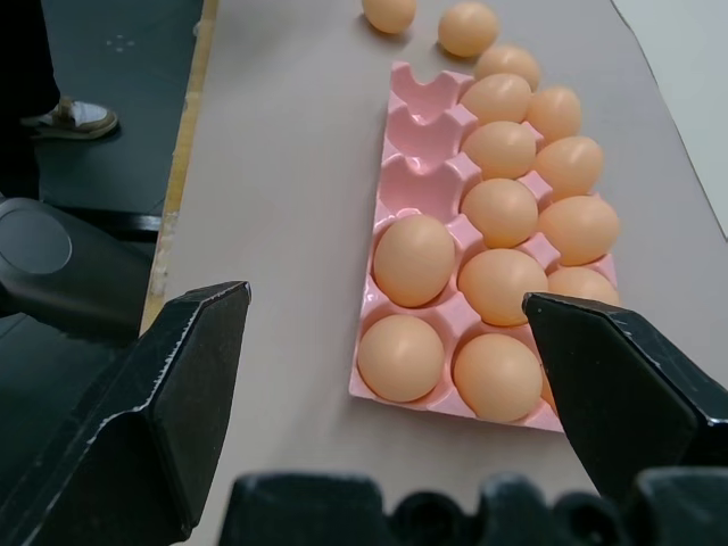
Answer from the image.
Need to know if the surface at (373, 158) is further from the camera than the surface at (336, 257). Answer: yep
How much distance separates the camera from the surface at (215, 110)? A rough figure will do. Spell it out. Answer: two hundred ninety-seven millimetres
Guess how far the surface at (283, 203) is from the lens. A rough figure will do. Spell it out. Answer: two hundred seventy-one millimetres
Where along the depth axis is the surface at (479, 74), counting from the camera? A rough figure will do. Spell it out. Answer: three hundred thirty-four millimetres
